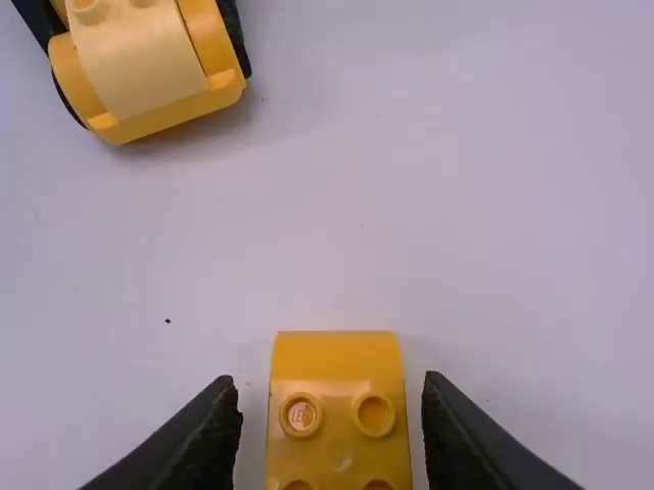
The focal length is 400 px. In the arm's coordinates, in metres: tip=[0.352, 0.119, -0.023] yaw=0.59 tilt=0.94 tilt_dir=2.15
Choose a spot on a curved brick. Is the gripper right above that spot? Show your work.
Curved brick: pixel (337, 357)
Spot straight below the gripper: (331, 396)
Gap right in the picture ≈ 0.001 m
Gap up in the picture ≈ 0.007 m
Picture right, in the arm's axes = (cos(yaw), sin(yaw)) = (cos(0.59), sin(0.59)) = (0.831, 0.556)
Picture up, in the arm's axes = (-sin(yaw), cos(yaw)) = (-0.556, 0.831)
Move = gap right × picture right + gap up × picture up = 0.001 × (0.831, 0.556) + 0.007 × (-0.556, 0.831) = (-0.003, 0.006) m
New position = tip + move = (0.352, 0.119) + (-0.003, 0.006) = (0.349, 0.125) m
Distance to move = √((-0.003)² + 0.006²) = 0.007 m
Lined up (within 0.02 m)? 0.007 < 0.02, so yes
